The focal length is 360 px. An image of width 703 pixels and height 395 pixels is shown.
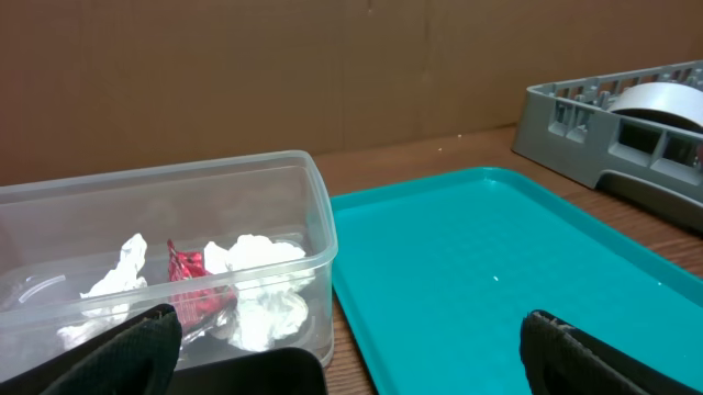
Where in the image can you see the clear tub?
(166, 221)

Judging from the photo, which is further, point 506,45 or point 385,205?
point 506,45

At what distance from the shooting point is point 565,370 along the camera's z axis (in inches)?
3.05

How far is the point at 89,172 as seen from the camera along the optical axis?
54.9 centimetres

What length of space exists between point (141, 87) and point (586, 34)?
0.76 m

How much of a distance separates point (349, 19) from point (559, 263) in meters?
0.43

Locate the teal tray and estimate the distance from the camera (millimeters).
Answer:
(494, 263), 359 millimeters

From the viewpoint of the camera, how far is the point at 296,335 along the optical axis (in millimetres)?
268

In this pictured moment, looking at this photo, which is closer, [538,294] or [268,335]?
[268,335]

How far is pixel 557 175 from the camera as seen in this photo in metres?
0.52

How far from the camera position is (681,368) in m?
0.26

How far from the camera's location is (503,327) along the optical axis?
292mm

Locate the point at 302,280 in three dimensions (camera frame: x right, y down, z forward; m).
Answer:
(-0.032, 0.052, 0.228)

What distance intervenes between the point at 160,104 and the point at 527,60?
62.6cm

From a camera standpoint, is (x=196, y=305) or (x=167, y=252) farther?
(x=167, y=252)

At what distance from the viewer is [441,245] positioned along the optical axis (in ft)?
1.27

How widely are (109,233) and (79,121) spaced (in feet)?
0.85

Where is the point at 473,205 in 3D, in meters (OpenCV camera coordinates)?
(0.155, 0.009, 0.453)

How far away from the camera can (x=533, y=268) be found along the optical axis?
352 mm
